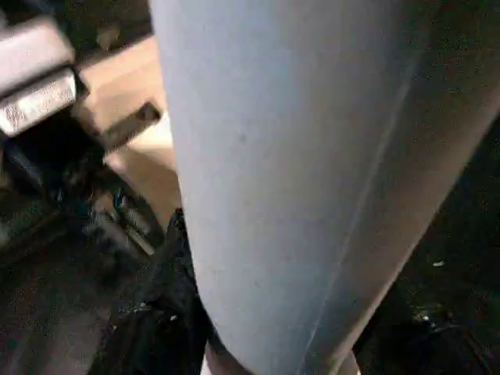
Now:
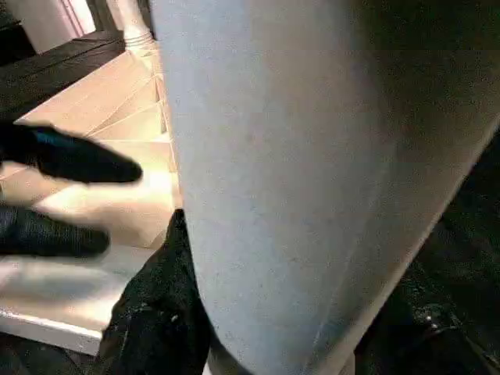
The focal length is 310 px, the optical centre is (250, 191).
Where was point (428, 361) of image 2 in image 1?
on the gripper
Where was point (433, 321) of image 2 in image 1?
on the gripper
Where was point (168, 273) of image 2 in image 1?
on the gripper
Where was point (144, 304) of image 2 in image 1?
on the gripper
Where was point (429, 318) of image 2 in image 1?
on the gripper
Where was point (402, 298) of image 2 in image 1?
on the gripper
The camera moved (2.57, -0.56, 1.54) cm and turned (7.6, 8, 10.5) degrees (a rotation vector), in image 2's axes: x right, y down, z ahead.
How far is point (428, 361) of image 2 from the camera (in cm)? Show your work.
In image 1: it moves with the camera, so can't triangulate
Estimated depth ≈ 6.2 cm
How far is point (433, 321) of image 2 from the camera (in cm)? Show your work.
In image 1: it moves with the camera, so can't triangulate
Estimated depth ≈ 6.5 cm
